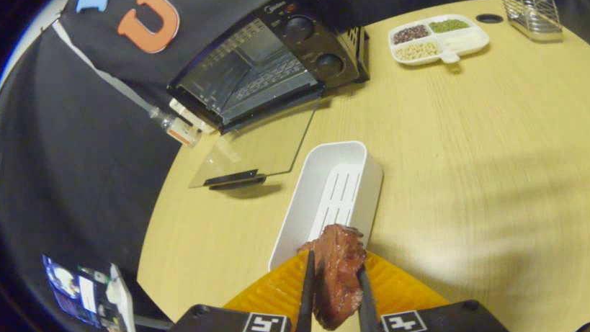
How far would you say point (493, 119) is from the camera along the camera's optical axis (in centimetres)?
16.5

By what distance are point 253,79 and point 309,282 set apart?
1.695ft

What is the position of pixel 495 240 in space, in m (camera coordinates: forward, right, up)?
(0.115, 0.145, -0.066)

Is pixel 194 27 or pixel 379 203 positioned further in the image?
pixel 194 27

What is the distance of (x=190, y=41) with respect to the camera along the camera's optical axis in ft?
2.119

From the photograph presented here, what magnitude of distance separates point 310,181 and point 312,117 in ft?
0.556

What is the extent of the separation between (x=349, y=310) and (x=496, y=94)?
27.8 centimetres

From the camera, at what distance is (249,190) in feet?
1.203

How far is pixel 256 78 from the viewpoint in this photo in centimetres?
50.6

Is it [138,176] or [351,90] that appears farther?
[138,176]

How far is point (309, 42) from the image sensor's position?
0.267 meters

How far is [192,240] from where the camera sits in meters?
0.397

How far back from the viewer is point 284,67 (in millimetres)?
450

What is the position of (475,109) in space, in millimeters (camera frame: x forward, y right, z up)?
(186, 191, 70)

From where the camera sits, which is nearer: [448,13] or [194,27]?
[448,13]

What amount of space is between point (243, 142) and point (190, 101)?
0.509ft

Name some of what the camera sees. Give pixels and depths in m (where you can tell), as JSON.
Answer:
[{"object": "wooden table", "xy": [500, 173], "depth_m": 0.138}, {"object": "empty white rectangular tray", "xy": [332, 194], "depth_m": 0.243}, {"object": "black toaster oven", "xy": [274, 54], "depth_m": 0.528}, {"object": "wire basket", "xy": [531, 9]}, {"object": "orange ridged plate", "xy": [403, 291], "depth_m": 0.081}]

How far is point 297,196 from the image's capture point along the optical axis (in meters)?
0.234
